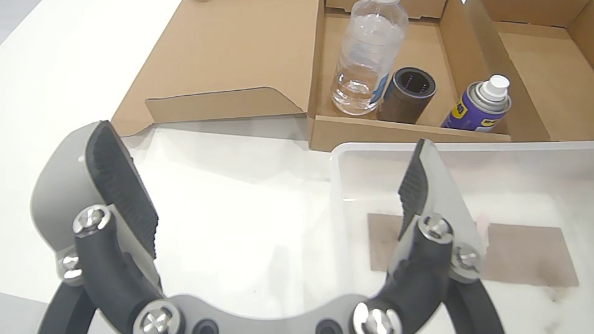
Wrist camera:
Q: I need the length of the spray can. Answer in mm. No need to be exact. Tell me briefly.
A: About 63 millimeters, I think.
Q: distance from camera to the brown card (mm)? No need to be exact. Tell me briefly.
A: It's about 290 millimeters away.
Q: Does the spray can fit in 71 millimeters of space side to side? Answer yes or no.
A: Yes.
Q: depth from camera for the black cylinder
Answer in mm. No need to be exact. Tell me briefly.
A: 331 millimeters, roughly.
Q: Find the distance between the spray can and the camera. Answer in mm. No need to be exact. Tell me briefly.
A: Its depth is about 288 millimeters.
